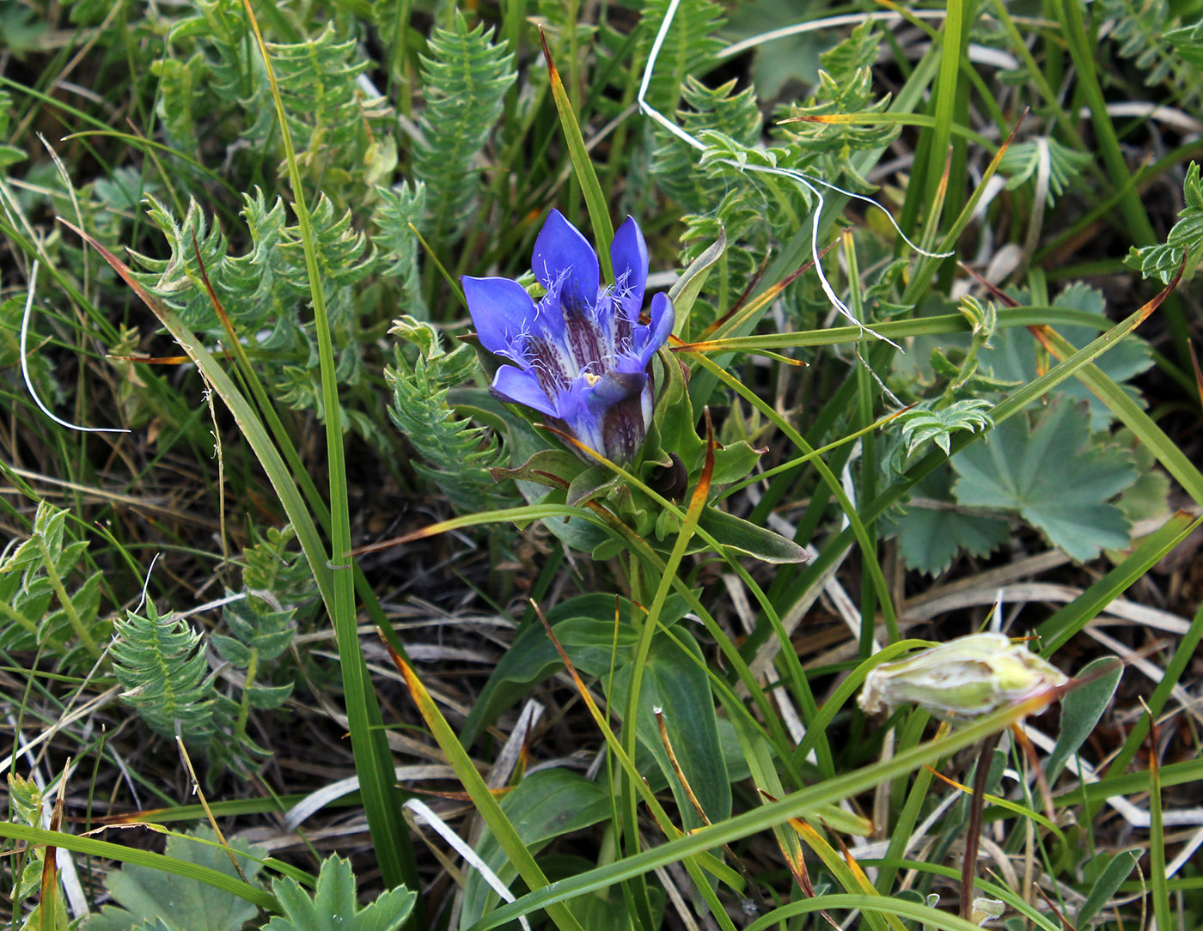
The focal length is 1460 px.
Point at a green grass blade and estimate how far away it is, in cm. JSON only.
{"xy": [583, 167], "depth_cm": 27.7}
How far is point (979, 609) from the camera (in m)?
0.334
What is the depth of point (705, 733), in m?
0.261
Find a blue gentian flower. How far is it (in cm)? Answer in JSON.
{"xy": [577, 338], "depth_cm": 26.8}
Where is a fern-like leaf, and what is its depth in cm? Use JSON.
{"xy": [457, 119], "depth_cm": 31.7}
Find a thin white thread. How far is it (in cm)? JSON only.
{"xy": [27, 365], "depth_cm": 31.8}
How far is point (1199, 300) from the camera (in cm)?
35.9
